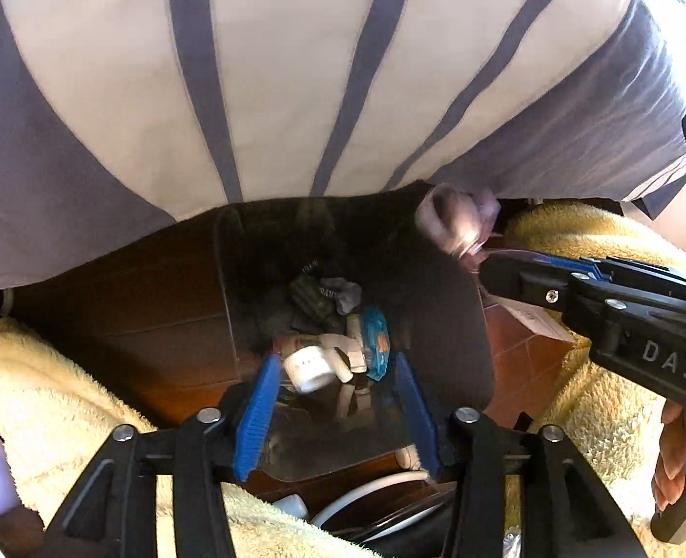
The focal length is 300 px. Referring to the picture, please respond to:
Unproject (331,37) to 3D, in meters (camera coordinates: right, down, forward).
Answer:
(-0.003, -0.071, 0.068)

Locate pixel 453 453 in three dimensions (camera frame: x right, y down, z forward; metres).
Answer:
(0.029, 0.046, 0.067)

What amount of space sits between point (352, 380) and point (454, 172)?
0.972ft

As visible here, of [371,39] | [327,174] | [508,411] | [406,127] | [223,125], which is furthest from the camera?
[508,411]

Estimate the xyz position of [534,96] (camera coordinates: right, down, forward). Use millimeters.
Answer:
(94, -90, 105)

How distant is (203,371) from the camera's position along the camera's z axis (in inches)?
13.80

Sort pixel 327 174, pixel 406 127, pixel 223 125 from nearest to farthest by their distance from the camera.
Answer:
pixel 223 125 → pixel 406 127 → pixel 327 174

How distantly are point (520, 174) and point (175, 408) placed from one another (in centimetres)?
46.7

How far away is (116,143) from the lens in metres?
0.075

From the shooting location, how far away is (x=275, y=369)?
4.20 inches

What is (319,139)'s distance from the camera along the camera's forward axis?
0.408 feet

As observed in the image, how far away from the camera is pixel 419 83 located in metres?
0.096

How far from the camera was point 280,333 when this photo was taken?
0.383 meters

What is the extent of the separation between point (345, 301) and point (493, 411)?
338mm

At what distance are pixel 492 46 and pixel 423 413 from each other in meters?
0.130

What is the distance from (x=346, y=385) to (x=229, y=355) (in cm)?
16.0

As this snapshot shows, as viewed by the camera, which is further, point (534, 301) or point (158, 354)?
point (158, 354)

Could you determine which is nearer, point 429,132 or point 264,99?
point 264,99

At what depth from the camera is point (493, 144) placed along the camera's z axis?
6.51 inches

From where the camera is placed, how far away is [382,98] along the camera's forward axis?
0.103 m

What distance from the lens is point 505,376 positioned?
46.9cm

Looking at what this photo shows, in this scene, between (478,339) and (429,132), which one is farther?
(478,339)

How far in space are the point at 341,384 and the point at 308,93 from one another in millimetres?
363
